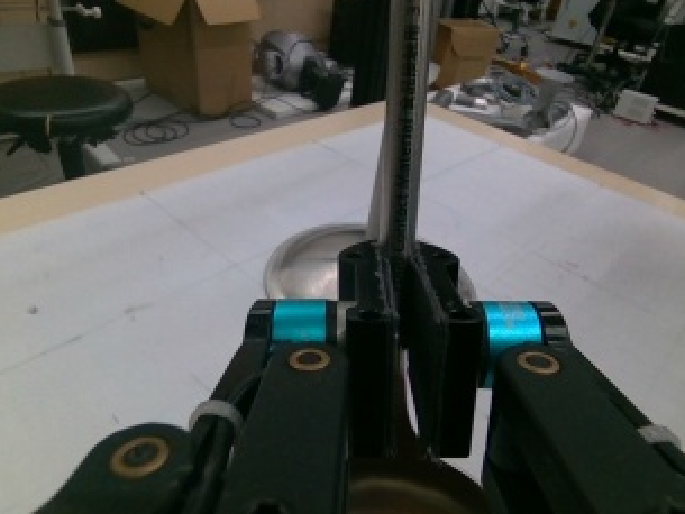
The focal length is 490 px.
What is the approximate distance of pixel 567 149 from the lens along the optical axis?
89.15 inches

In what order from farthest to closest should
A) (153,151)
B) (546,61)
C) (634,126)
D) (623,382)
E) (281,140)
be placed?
(546,61)
(634,126)
(153,151)
(281,140)
(623,382)

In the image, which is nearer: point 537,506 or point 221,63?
point 537,506

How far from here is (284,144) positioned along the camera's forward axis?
0.571 metres

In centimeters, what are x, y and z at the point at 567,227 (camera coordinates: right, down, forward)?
(20.9, -2.7, 45.0)

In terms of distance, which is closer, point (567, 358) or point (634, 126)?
point (567, 358)

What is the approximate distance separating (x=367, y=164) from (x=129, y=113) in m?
0.886

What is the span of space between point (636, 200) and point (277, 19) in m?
2.962

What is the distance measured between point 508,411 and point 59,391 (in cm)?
25.0

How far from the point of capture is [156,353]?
276 mm

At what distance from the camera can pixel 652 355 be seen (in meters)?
0.319

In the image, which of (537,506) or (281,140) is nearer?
(537,506)

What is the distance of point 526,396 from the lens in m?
0.064

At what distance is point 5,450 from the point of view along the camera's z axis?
8.64 inches

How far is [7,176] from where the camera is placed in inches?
66.48

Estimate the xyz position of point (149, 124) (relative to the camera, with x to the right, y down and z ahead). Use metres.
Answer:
(-0.862, -0.592, 2.181)

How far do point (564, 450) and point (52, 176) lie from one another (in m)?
2.001

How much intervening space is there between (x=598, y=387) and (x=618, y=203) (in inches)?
20.25

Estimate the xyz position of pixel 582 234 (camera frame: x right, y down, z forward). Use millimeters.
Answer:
(220, -21, 443)

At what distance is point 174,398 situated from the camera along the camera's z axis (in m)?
0.253

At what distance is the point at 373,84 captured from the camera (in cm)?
149.5

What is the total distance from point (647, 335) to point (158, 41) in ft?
8.103

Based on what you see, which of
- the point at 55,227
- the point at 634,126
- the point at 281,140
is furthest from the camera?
the point at 634,126
